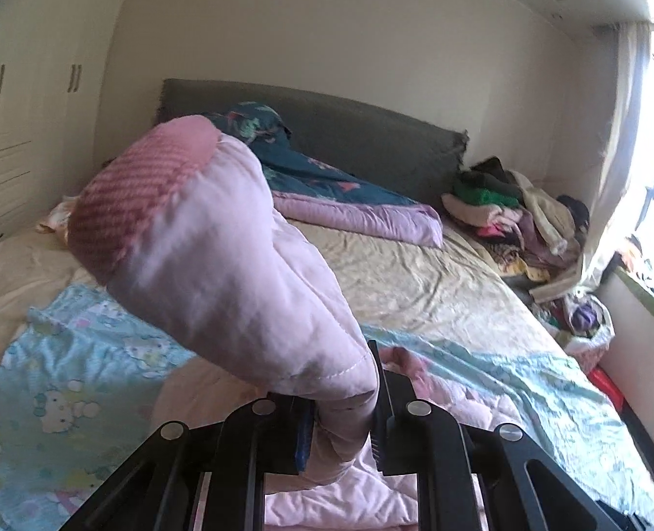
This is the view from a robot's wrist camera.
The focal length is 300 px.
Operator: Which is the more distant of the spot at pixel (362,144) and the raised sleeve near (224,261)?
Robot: That would be the spot at pixel (362,144).
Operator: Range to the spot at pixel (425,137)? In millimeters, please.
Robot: Depth: 1852 mm.
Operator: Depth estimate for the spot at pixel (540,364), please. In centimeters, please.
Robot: About 61.2 cm from the camera.
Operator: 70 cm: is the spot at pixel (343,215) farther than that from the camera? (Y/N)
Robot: Y
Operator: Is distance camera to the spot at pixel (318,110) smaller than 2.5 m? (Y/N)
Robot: Y
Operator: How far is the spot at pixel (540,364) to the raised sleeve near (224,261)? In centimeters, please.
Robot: Roughly 84.6 cm.
